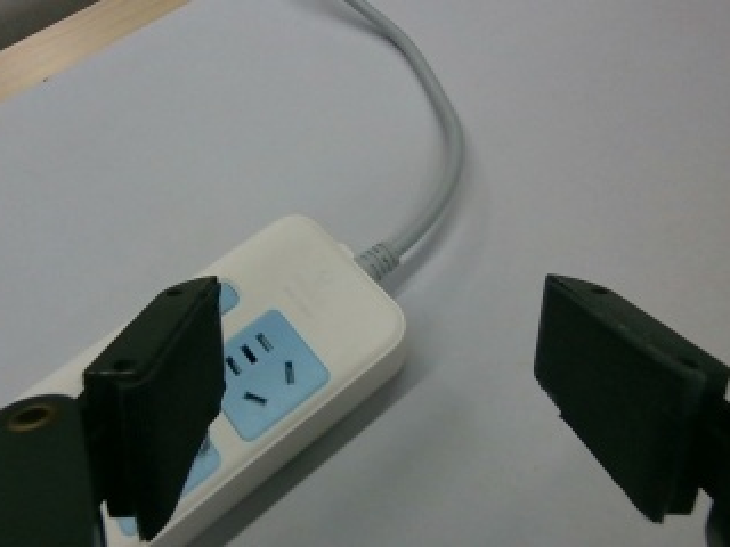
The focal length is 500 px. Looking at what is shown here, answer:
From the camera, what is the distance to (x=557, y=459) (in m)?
0.173

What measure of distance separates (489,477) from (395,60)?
22.4cm

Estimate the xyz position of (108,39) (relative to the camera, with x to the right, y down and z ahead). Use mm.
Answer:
(-170, -155, 319)

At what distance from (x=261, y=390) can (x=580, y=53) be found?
0.839 ft

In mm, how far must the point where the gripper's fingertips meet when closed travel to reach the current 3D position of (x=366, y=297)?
60

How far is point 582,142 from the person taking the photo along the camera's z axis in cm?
24.7

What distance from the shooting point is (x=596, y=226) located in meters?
0.220

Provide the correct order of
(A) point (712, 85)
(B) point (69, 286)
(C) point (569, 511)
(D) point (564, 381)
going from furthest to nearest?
1. (A) point (712, 85)
2. (B) point (69, 286)
3. (C) point (569, 511)
4. (D) point (564, 381)

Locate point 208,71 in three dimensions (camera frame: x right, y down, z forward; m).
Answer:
(-0.093, -0.121, 0.291)

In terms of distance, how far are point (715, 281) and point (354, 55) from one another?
21.4 centimetres

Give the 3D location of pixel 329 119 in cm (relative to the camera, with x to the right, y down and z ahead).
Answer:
(-1.9, -8.2, 26.2)

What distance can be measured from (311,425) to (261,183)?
129 mm

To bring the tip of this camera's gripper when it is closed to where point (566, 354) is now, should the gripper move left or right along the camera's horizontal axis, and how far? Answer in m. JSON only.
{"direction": "right", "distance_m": 0.033}

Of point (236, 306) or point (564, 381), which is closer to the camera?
point (564, 381)

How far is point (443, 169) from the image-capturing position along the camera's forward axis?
0.790ft

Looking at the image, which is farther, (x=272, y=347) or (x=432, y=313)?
(x=432, y=313)

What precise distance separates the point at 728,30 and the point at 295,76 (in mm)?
245

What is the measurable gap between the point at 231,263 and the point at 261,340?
35mm

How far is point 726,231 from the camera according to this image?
21.7cm

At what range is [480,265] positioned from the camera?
0.697 ft

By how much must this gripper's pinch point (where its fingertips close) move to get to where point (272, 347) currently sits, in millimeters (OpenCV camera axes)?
(-36, 17, 52)

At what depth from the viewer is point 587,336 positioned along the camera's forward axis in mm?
87

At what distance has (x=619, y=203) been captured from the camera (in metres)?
0.226

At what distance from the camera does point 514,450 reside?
175 millimetres

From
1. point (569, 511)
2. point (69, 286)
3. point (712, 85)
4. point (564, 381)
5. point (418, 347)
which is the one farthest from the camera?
point (712, 85)

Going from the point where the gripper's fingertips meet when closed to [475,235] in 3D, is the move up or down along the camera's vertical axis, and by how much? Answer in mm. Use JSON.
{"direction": "up", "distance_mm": 24}

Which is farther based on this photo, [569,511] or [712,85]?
[712,85]
